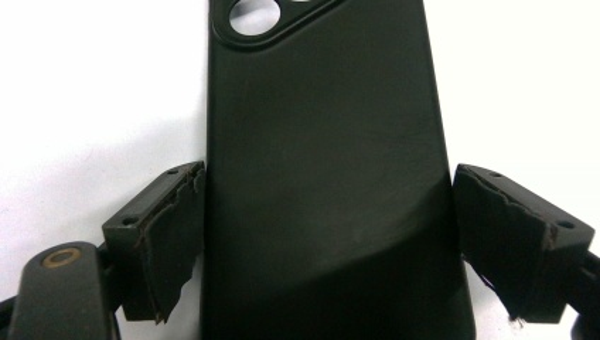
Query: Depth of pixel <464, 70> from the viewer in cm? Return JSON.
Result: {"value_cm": 14.3}
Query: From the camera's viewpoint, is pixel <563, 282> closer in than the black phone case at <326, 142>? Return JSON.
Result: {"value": true}
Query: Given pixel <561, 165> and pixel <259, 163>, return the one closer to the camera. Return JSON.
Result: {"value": "pixel <259, 163>"}
